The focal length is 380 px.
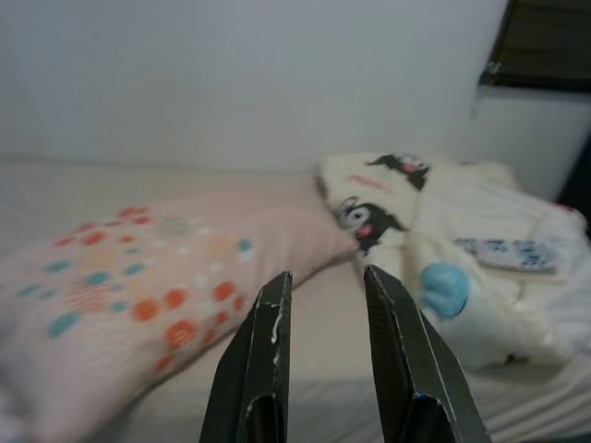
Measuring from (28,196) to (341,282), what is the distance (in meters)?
0.824

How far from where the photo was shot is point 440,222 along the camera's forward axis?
34.90 inches

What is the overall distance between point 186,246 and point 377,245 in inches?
15.83

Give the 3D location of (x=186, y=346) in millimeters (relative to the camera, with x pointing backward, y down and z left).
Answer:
(-511, 171, 152)

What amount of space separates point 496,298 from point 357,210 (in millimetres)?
429

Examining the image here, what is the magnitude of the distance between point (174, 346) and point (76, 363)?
0.366 ft

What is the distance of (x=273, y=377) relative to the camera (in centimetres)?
7.2

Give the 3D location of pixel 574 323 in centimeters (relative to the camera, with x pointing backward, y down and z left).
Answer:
(-65.8, 18.0, -47.8)

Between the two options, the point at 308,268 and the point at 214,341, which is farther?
the point at 308,268

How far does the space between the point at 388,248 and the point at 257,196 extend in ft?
0.970

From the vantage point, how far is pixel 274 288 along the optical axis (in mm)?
100

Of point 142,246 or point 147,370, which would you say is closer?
point 147,370

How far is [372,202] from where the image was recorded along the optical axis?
0.939m

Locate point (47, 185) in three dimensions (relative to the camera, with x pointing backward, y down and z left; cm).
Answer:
(-102.2, -9.3, 68.1)

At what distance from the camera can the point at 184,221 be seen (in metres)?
0.654

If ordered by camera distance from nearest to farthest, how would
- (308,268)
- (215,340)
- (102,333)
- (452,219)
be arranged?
(102,333)
(215,340)
(308,268)
(452,219)

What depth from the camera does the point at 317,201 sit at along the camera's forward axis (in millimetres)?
1098

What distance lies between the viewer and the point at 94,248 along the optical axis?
0.575 metres

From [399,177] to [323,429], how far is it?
75.4 centimetres

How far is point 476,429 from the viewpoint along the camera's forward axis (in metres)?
0.065

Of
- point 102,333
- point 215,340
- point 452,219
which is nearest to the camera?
point 102,333

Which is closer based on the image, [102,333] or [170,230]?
[102,333]

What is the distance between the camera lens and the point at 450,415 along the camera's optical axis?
6.6 centimetres
